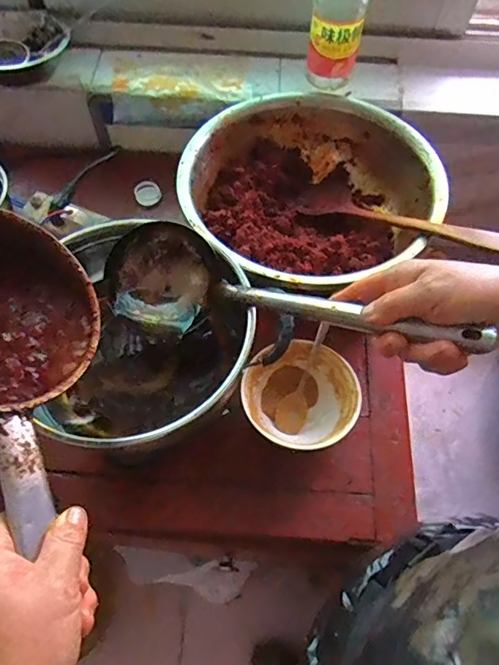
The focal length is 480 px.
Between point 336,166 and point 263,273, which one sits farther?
point 336,166

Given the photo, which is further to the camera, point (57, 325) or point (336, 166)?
point (336, 166)

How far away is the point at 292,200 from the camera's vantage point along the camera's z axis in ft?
2.524

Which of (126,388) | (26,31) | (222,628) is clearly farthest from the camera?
(222,628)

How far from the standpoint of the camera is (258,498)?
573 mm

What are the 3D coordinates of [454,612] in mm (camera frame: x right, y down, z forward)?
(93, 127, 220)

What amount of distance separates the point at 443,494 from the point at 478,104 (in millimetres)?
636

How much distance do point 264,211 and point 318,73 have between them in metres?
0.280

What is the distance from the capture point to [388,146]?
2.470 ft

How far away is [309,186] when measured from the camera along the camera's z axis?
0.806 meters

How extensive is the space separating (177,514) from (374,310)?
0.353m

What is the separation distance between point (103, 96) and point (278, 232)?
37.4 cm

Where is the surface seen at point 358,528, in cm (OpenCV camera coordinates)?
(12.2, 22.0, 54.2)

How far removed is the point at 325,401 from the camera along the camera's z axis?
1.941ft

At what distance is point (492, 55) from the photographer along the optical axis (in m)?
0.800

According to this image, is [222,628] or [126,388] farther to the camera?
[222,628]

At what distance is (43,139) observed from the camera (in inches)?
33.95

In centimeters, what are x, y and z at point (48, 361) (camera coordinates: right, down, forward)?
(-15.2, 2.2, 36.8)

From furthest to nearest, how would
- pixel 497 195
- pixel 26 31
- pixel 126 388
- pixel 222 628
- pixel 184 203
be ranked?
pixel 222 628 > pixel 497 195 > pixel 26 31 > pixel 184 203 > pixel 126 388

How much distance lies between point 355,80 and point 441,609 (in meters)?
0.806

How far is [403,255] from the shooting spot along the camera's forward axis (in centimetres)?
60.0

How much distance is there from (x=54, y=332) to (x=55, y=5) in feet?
2.317

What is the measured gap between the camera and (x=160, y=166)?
83.6cm
